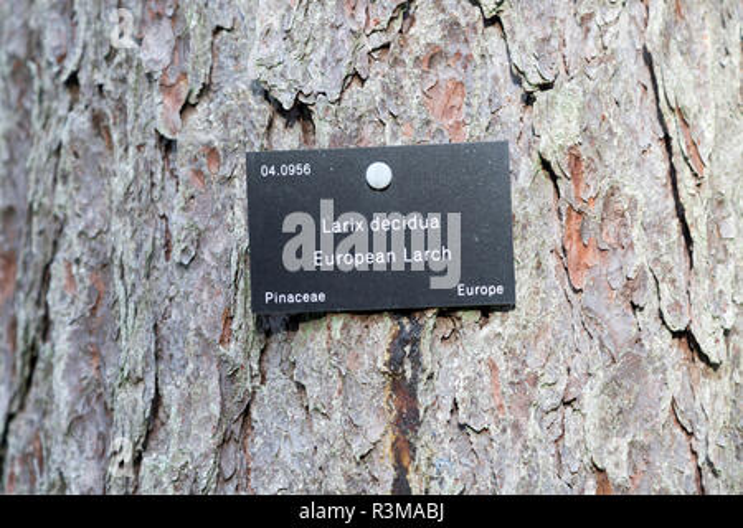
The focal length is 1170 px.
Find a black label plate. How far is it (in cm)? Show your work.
Pixel: (380, 228)
Endpoints: (251, 231), (509, 225)
Size in the image = sqrt((509 - 251)^2 + (231 - 225)^2) = 258 px
Actual size ≈ 10.3 cm
Depth = focal length * actual size / size in the image = 1170 * 10.3 / 258 = 46.7 cm
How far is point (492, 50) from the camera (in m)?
0.47
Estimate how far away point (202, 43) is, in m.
0.48
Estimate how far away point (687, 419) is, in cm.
46.9
